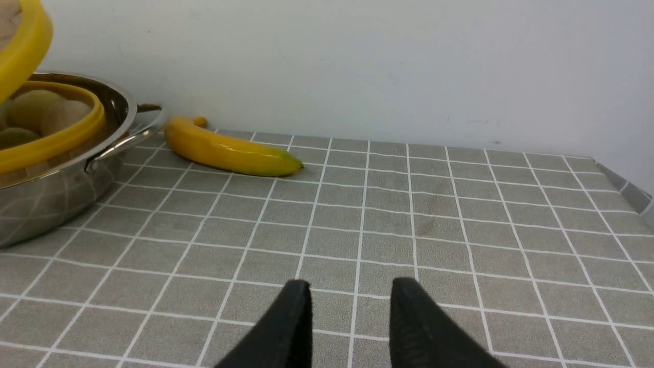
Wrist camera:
Not the pixel distance, the real one: how far is the spot at pixel [544, 250] from the spot at pixel [253, 83]? Use centimeters. 34.5 cm
Of the spot at pixel [580, 214] and the spot at pixel [253, 83], which has the smaller depth? the spot at pixel [580, 214]
In the actual world, the spot at pixel [580, 214] is how far from the spot at pixel [417, 234]? Use centimeters. 16.2 cm
Taking depth into account, what's the distance between the spot at pixel [500, 170] and the spot at pixel [579, 147]? Use centimeters. 12.0 cm
Which is nearer in depth, the spot at pixel [433, 216] or the spot at pixel [579, 147]? the spot at pixel [433, 216]
How far back from the lens is the spot at pixel [544, 250]? Use centimeters. 38.0 cm
which of the spot at pixel [500, 170] and the spot at pixel [417, 234] does the camera see from farther away the spot at pixel [500, 170]
